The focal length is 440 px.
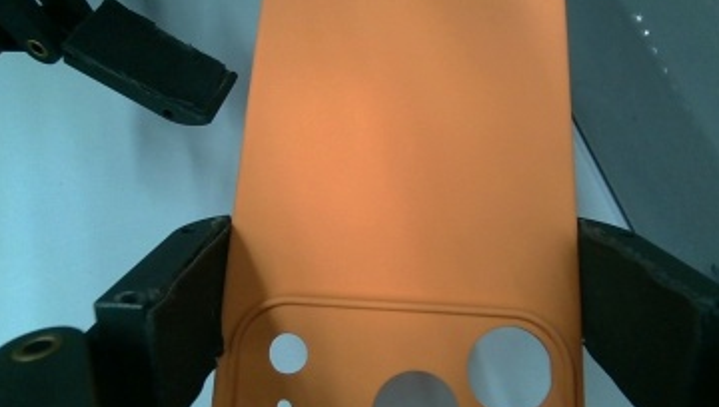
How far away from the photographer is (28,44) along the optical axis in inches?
4.53

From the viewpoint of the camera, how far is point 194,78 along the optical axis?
0.125 metres

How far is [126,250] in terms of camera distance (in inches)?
6.14

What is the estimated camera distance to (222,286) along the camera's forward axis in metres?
0.082

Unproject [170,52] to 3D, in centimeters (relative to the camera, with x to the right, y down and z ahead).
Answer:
(-5.4, -4.4, 12.5)

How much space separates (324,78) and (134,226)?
10.7 cm

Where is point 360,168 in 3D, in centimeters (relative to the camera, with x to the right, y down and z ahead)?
(0.0, -0.7, 8.6)

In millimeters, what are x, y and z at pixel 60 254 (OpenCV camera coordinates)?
(-109, 19, 156)

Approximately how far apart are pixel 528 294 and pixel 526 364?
0.241ft

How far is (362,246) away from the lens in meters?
0.082

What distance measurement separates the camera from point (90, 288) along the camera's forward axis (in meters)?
0.152

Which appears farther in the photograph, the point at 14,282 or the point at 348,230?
the point at 14,282

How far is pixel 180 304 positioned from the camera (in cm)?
6.5

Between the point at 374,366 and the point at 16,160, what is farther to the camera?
the point at 16,160

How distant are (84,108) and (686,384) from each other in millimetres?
204

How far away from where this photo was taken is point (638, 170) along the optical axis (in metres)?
0.156

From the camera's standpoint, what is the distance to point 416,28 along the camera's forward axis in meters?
0.093

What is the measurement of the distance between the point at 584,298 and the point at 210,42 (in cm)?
16.8

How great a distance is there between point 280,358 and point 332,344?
0.240 ft

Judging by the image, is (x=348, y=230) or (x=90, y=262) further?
(x=90, y=262)

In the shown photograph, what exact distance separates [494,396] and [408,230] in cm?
8.5
